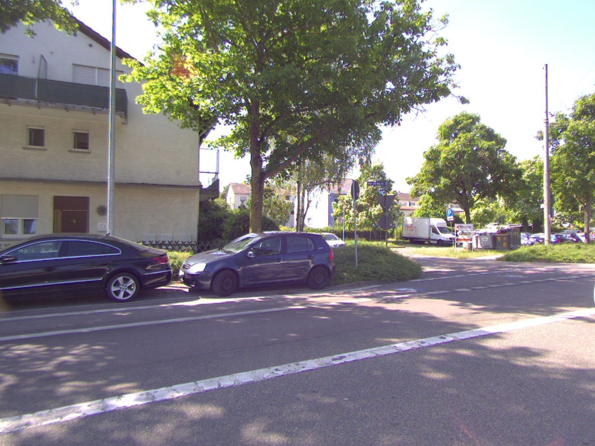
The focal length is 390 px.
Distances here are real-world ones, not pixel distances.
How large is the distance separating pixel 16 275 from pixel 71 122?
11314 mm

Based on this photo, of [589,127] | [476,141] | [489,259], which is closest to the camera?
[489,259]

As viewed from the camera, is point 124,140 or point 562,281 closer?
point 562,281

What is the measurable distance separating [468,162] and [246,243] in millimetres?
20030

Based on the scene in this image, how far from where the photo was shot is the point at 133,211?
17.6m

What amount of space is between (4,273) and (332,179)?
17.0 meters

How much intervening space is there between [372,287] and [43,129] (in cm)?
1487

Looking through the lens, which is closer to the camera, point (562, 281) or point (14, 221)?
point (562, 281)

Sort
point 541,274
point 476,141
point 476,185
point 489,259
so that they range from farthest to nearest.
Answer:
point 476,185, point 476,141, point 489,259, point 541,274

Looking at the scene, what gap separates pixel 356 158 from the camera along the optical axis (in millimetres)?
21847

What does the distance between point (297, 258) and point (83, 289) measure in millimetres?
4849

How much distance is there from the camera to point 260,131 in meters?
13.3

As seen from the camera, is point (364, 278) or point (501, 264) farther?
point (501, 264)

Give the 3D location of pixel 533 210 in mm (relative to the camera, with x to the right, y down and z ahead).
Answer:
(35831, -1884, 58050)

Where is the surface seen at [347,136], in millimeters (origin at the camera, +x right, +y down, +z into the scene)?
(1747, -2898, 13548)

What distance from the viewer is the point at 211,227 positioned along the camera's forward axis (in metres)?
18.9

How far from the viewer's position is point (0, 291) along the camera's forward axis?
7490mm

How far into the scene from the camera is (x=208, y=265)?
925cm

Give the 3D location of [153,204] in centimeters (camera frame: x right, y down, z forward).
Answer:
(-649, -83, 1792)

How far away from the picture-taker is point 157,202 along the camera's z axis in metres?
18.0

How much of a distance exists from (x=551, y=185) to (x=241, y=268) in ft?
69.8

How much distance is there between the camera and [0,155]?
15915mm

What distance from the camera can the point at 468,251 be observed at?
78.2 feet
